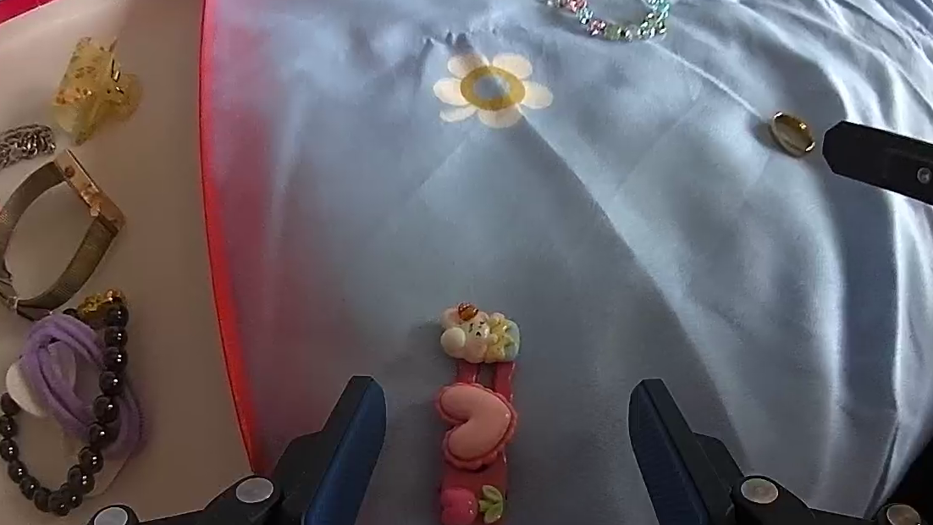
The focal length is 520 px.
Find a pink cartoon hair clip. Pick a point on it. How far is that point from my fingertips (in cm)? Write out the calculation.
Where the fingertips would meet: at (506, 392), depth ≈ 13.1 cm
Pink cartoon hair clip: at (472, 500), depth ≈ 10.9 cm
Ahead = object depth - fingertip depth = 10.9 - 13.1 = -2.2 cm
Right of the fingertips ≈ -0.8 cm
Down from the fingertips ≈ 2.0 cm
Total distance = √(ahead² + right² + down²) = √((-2.2)² + (-0.8)² + 2.0²) = 3.1 cm
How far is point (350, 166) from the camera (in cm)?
16.6
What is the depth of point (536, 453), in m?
0.12
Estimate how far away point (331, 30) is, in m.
0.20
